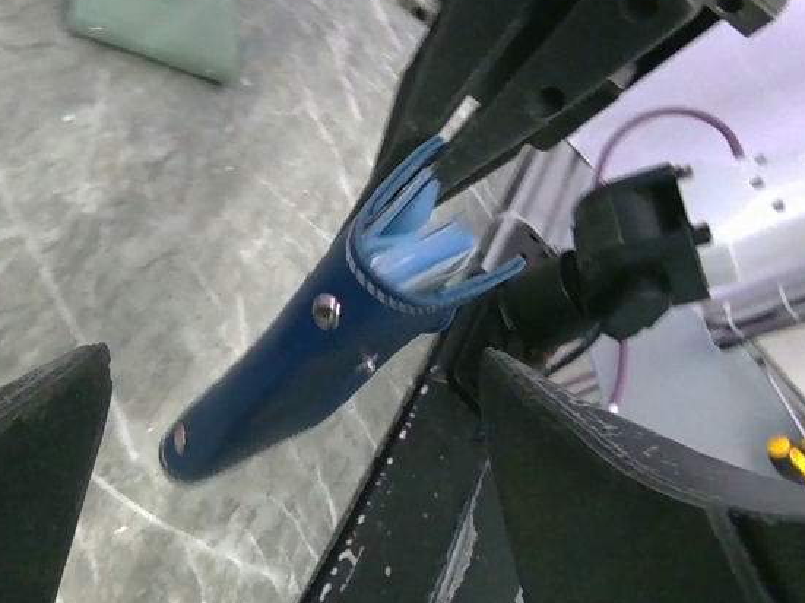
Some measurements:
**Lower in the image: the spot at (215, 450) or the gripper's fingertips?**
the spot at (215, 450)

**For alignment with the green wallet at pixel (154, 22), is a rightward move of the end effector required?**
no

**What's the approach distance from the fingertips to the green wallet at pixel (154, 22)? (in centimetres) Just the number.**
28.3

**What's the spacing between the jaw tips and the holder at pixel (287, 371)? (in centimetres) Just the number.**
0.6

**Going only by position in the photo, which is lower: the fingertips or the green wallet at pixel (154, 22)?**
the fingertips

